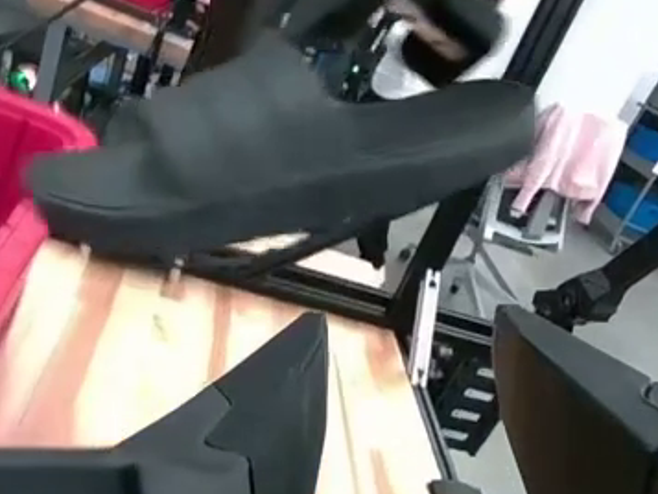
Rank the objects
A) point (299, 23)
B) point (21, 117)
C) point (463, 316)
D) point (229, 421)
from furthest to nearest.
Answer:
1. point (463, 316)
2. point (21, 117)
3. point (299, 23)
4. point (229, 421)

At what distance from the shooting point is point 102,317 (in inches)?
25.60

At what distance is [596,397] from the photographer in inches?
2.69

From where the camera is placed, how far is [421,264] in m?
0.820

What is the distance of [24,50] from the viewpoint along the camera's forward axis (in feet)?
8.207

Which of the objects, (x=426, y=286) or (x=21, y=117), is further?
(x=426, y=286)

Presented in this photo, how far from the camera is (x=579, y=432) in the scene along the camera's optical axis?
0.235 feet

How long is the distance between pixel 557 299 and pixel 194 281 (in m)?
0.524

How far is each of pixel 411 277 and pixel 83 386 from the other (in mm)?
444

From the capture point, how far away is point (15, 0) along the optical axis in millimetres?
4656

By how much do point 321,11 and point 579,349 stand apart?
0.823 feet

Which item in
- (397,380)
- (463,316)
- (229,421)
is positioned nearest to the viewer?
(229,421)

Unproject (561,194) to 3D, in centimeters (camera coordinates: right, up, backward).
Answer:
(107.7, 24.4, -269.9)

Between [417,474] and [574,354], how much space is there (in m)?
0.588

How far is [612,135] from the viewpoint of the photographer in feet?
8.297

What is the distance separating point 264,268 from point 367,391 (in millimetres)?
218

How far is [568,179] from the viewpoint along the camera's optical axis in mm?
2623

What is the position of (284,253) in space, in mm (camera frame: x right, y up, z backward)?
(-58, -8, -807)

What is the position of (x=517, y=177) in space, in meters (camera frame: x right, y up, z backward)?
(0.852, 0.313, -2.649)

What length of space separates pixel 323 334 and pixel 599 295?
0.824 metres

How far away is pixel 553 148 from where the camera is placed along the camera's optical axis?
251.3cm

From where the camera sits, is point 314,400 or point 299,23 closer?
point 314,400

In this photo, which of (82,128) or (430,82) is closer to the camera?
(430,82)
